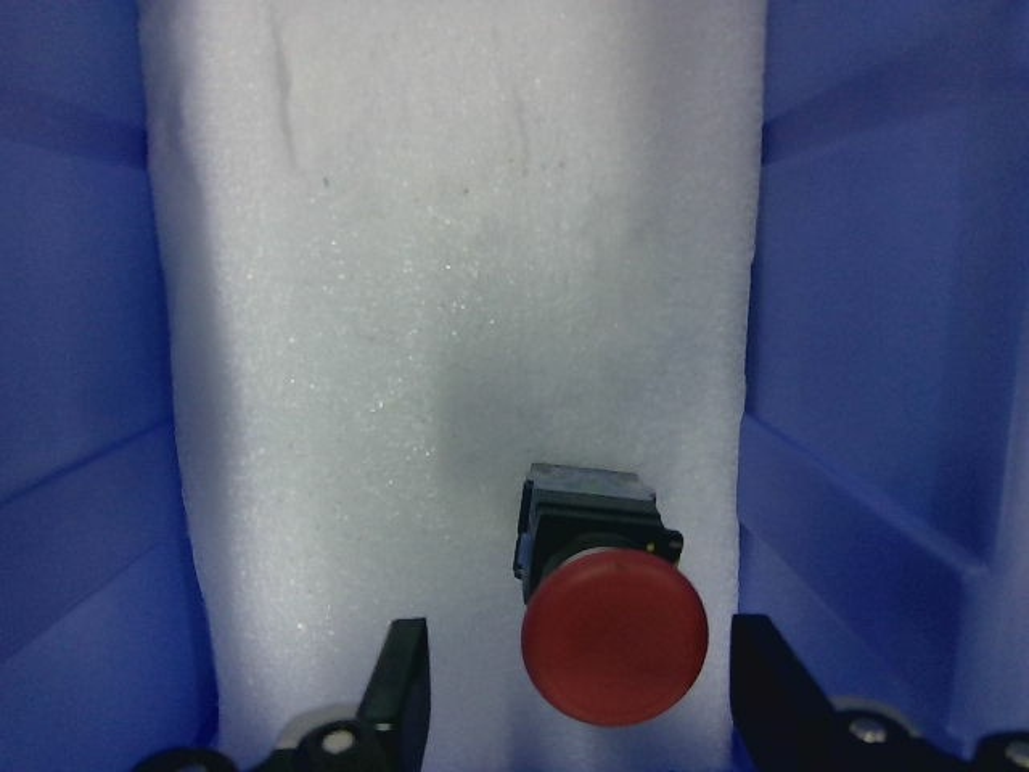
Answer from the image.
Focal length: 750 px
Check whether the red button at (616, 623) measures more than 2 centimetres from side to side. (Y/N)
Y
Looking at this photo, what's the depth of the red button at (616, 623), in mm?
147
